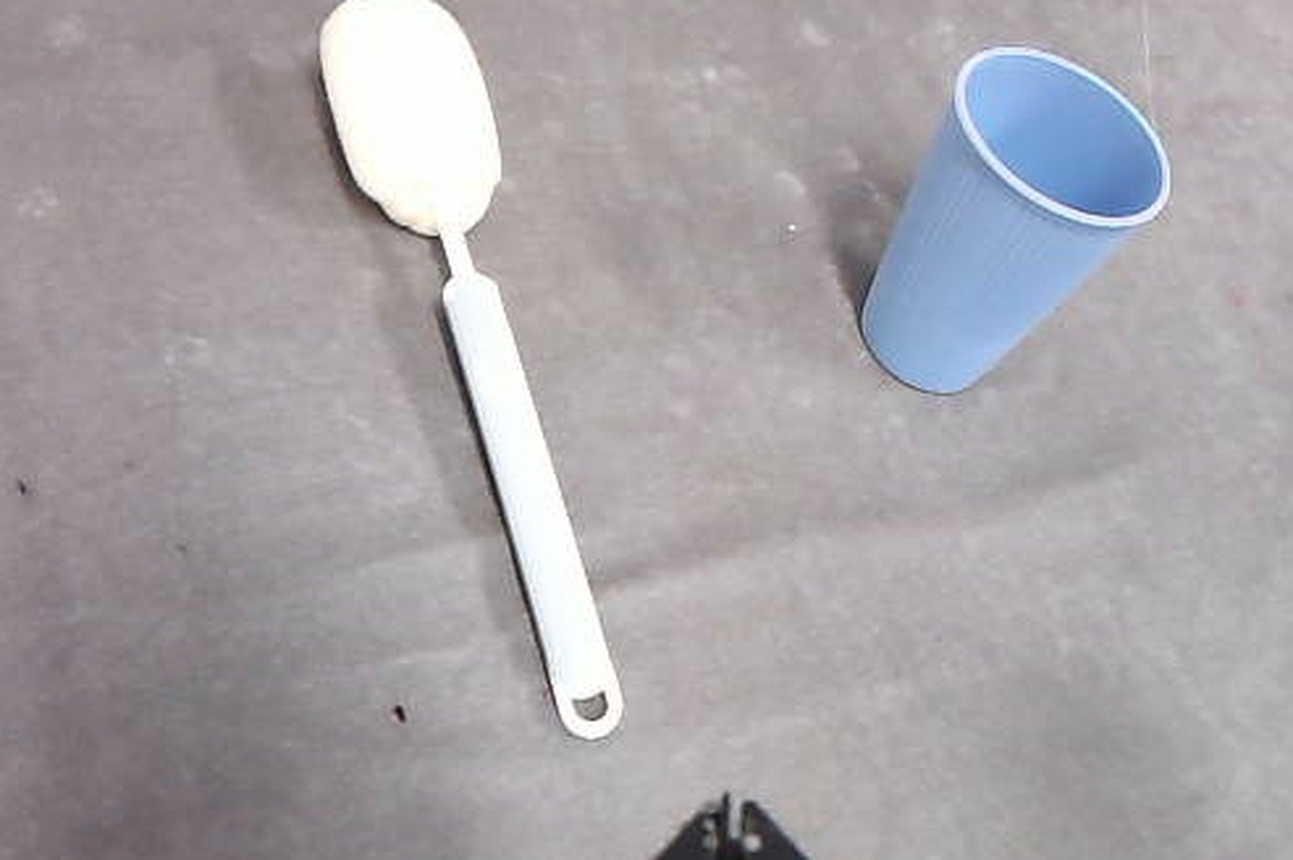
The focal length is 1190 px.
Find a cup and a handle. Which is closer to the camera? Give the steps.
Cup: at (987, 258), depth ≈ 40.9 cm
Handle: at (533, 507), depth ≈ 37.0 cm
Comparison: 37.0 < 40.9
Answer: handle
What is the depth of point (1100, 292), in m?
0.545
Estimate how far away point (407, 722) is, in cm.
34.1
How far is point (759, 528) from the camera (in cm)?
41.8
